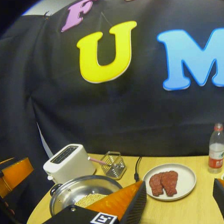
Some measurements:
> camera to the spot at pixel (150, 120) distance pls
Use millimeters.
Its depth is about 602 mm.
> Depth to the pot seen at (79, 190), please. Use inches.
Somewhere near 17.7 in.
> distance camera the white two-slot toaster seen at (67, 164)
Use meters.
Its depth is about 0.491 m.
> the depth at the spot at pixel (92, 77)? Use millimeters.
Somewhere near 662 mm.
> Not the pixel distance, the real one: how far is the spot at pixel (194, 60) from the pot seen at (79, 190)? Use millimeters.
Looks like 701 mm.
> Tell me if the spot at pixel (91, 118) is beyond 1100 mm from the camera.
Nope
